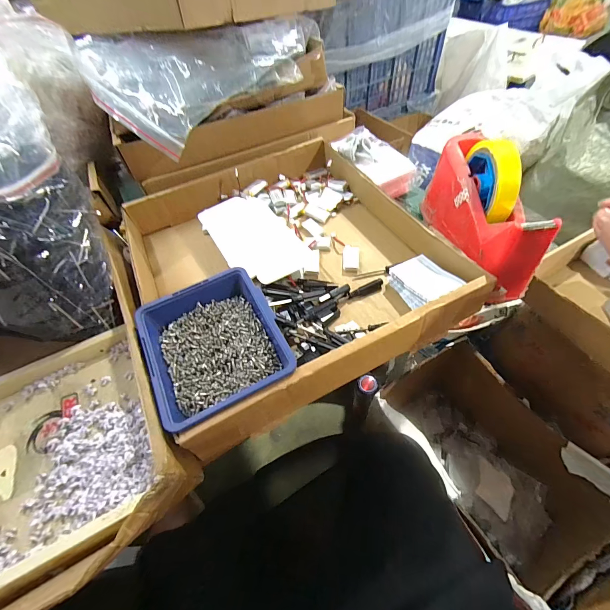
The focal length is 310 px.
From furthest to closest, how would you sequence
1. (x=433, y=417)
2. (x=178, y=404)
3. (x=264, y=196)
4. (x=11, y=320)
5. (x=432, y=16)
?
(x=432, y=16), (x=433, y=417), (x=264, y=196), (x=11, y=320), (x=178, y=404)

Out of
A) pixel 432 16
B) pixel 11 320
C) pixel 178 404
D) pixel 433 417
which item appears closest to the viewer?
pixel 178 404

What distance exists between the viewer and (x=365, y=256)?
424mm

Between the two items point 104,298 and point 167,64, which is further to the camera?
point 167,64

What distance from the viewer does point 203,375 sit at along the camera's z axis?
0.991 ft

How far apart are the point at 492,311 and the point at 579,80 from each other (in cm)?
111.6

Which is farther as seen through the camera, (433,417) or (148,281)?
(433,417)

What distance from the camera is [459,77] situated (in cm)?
147.9

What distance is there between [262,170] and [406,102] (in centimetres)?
130.5

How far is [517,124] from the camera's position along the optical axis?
950 mm

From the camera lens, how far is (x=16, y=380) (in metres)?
0.338

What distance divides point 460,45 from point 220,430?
188.3 centimetres

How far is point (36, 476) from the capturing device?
281mm

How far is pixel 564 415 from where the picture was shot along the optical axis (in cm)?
65.3

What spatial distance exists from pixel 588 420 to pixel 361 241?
1.949 feet

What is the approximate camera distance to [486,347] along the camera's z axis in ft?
2.628

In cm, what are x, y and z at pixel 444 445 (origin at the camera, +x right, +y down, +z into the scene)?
(38.3, 38.6, 84.8)

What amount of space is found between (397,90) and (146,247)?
55.71 inches

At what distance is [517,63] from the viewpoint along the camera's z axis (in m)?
1.506

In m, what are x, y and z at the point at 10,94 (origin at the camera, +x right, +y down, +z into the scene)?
(-0.282, -0.202, 0.296)

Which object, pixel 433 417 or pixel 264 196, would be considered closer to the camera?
pixel 264 196

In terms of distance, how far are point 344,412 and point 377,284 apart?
2.511 feet

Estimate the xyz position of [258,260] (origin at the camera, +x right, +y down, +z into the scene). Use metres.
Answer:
(-0.061, -0.058, 0.403)
